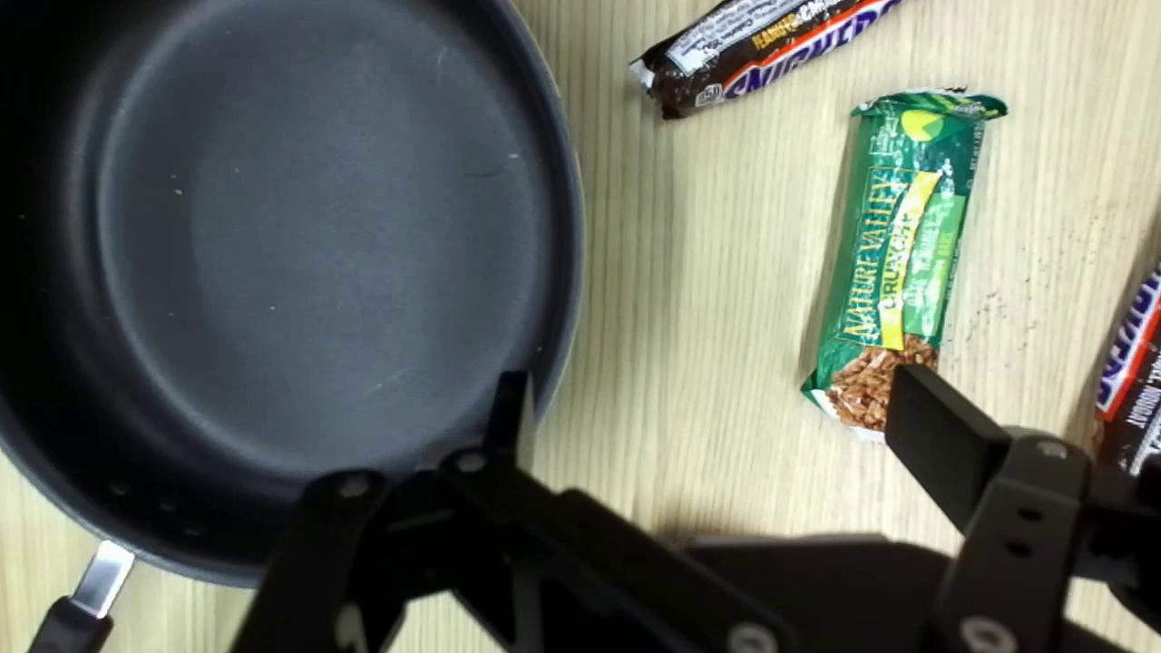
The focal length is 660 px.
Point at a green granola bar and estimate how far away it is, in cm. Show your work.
Location: (921, 125)
Opposite edges: (843, 422), (936, 90)
Size in the image = sqrt((936 - 843)^2 + (422 - 90)^2) = 345 px
Physical size: about 12.8 cm
Distance = focal length * physical size / size in the image = 660 * 12.8 / 345 = 24.5 cm
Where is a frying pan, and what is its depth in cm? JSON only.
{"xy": [292, 220], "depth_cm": 30.7}
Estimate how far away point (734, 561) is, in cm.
9.0
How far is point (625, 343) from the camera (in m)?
0.292
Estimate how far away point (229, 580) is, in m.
0.268
